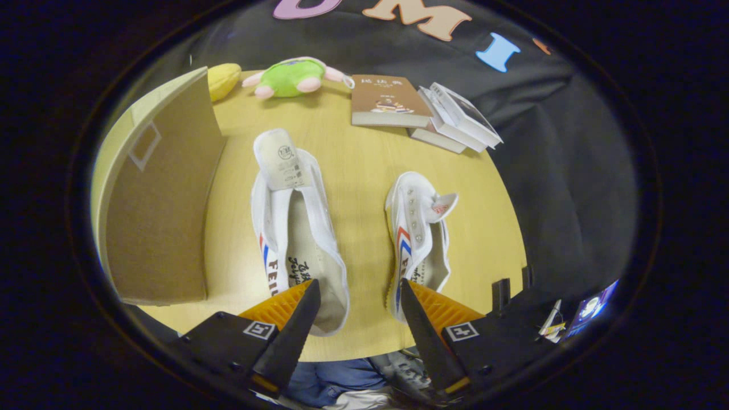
- Does the surface at (408,144) or the surface at (241,296) sit farther from the camera? Use a full sentence.
- Comparing the surface at (408,144) with the surface at (241,296), the object at greater depth is the surface at (408,144).
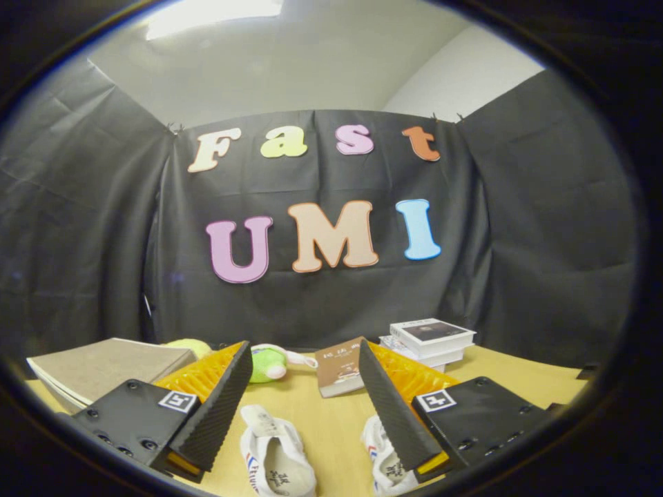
- Does the surface at (131,315) or the surface at (470,167) sit farther from the camera? Use a full sentence.
- Comparing the surface at (131,315) with the surface at (470,167), the object at greater depth is the surface at (470,167).
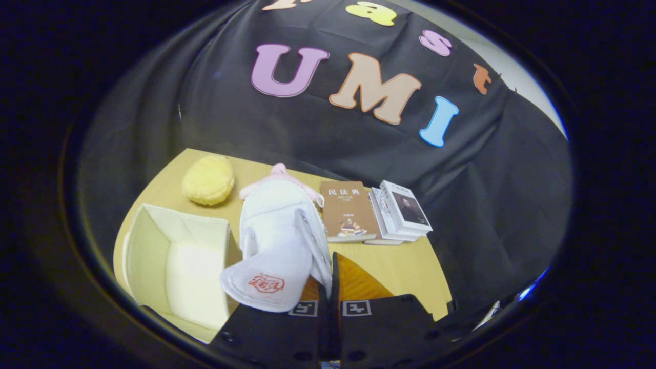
- Does the surface at (234,229) or the surface at (404,119) sit farther from the camera? Use a full sentence.
- Comparing the surface at (234,229) with the surface at (404,119), the object at greater depth is the surface at (404,119).
